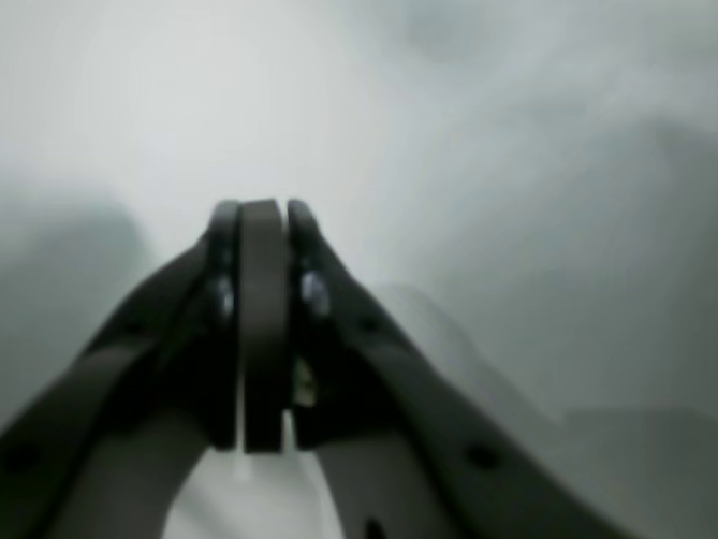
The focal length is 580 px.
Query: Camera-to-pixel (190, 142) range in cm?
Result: about 18.0 cm
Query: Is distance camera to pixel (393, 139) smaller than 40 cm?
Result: yes
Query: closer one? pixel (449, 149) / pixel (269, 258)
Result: pixel (269, 258)
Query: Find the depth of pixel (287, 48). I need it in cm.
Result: about 17.7 cm
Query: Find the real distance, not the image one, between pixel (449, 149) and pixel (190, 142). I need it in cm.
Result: about 7.9 cm
